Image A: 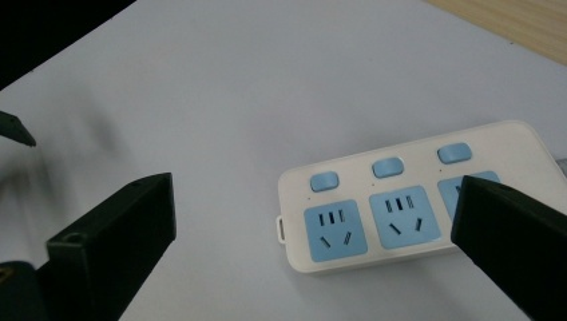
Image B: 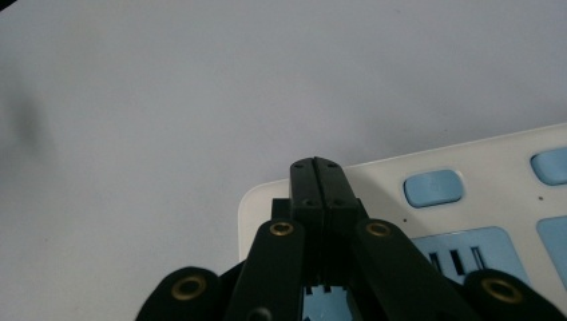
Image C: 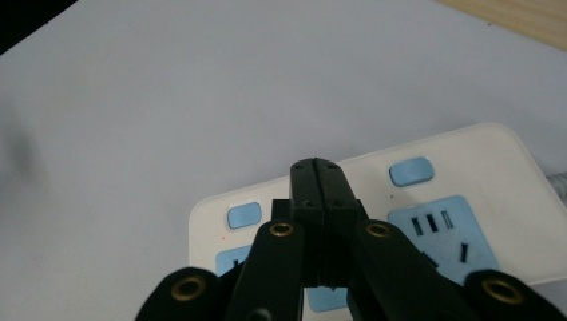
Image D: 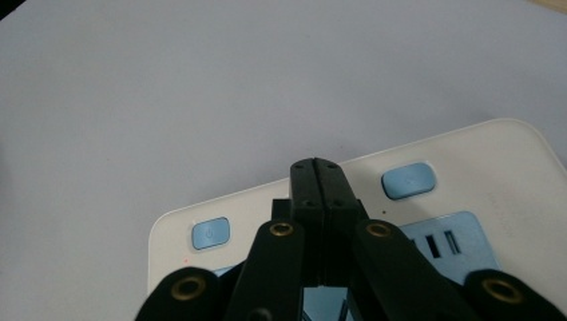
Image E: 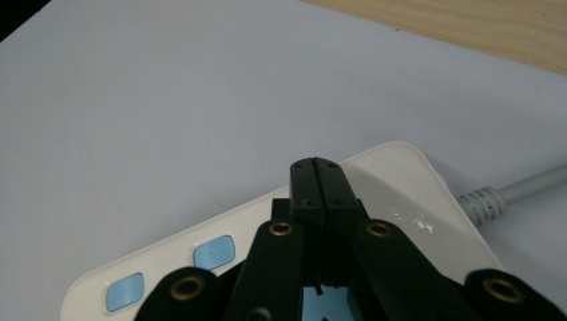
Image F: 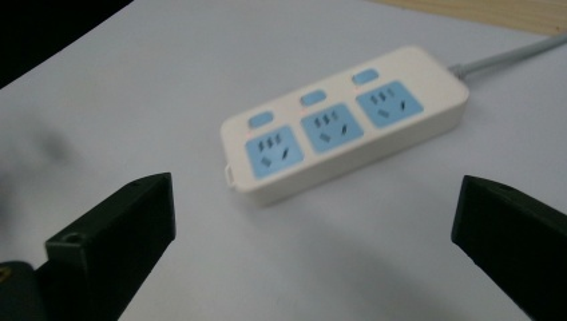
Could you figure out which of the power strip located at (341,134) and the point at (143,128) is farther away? The point at (143,128) lies farther out.
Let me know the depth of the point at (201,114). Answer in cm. 27.9 cm from the camera.
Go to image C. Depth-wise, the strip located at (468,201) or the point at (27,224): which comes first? The strip located at (468,201), it seems.
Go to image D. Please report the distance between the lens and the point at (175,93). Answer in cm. 20.9 cm or so.
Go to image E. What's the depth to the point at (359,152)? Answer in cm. About 14.9 cm.
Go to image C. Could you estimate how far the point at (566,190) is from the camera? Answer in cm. Around 12.5 cm.
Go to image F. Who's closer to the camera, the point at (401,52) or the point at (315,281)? It looks like the point at (315,281) is nearer.
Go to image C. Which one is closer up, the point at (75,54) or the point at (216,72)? Going with the point at (216,72).
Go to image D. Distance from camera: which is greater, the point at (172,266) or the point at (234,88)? I'd go with the point at (234,88).
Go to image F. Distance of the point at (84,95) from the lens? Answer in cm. The depth is 34.9 cm.
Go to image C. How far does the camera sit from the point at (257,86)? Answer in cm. Around 22.4 cm.
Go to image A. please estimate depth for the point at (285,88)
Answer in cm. Maybe 27.5 cm.
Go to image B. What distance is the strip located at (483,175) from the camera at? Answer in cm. Depth: 9.9 cm.
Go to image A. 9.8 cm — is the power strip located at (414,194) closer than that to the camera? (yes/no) no
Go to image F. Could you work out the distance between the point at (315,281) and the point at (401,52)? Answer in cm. Roughly 17.7 cm in a straight line.
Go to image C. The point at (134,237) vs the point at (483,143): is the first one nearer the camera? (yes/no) no
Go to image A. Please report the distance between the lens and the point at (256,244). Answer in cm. Roughly 21.8 cm from the viewpoint.
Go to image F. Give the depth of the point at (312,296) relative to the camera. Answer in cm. Maybe 16.9 cm.
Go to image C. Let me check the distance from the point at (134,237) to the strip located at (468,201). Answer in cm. I'd say 19.8 cm.
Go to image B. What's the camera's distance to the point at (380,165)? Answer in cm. 11.1 cm.
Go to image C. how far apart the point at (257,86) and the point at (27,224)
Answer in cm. Close to 21.3 cm.
